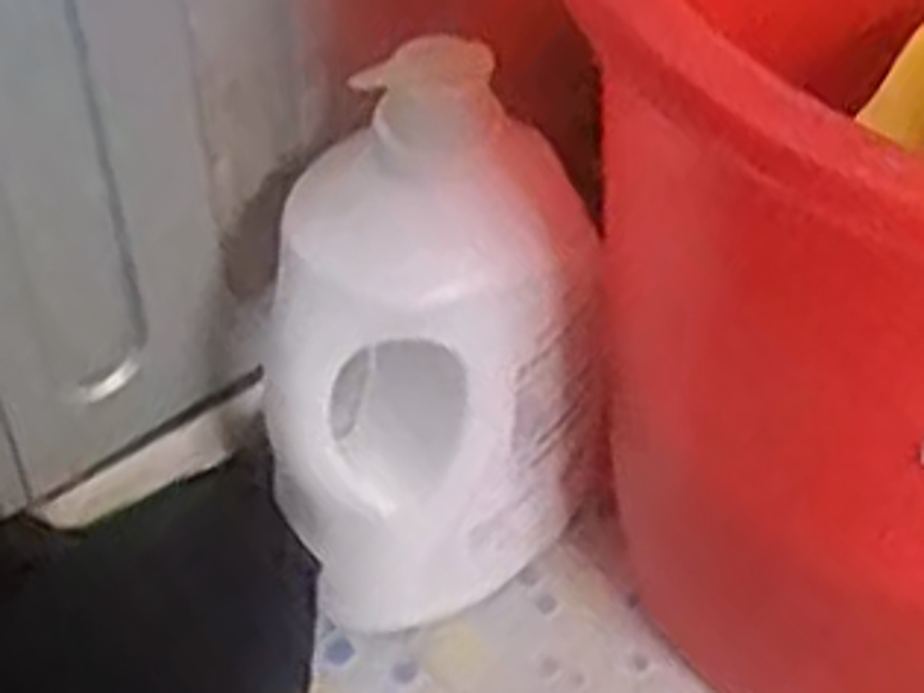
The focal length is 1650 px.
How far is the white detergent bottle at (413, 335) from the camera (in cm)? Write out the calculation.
Opposite edges: (444, 36), (420, 626)
True size ≈ 30.0 cm
Size in pixels = √((444 − 420)² + (626 − 36)²) = 590 px
Depth = focal length × true size / size in pixels = 1650 × 30.0 / 590 = 83.9 cm
